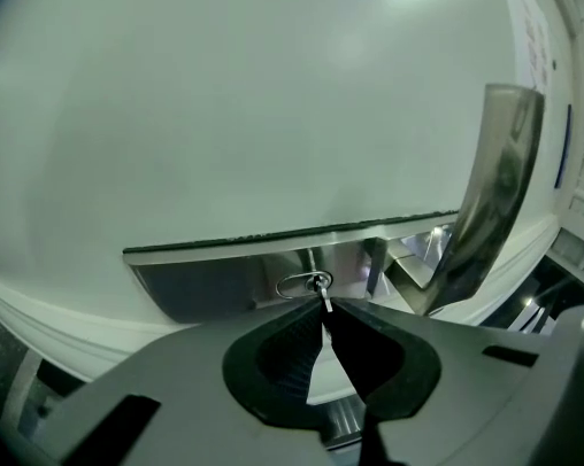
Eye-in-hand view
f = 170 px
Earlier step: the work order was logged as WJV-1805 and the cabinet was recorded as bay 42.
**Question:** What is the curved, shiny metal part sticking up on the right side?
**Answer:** A handle

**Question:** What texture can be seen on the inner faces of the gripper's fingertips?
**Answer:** They have a ridged, grooved texture.

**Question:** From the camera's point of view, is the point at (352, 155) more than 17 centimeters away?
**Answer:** No.

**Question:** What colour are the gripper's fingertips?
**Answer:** The fingertips are black.

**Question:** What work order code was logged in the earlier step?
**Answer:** The work order was logged as WJV-1805.

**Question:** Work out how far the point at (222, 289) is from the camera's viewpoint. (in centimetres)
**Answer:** Roughly 12.7 centimeters.

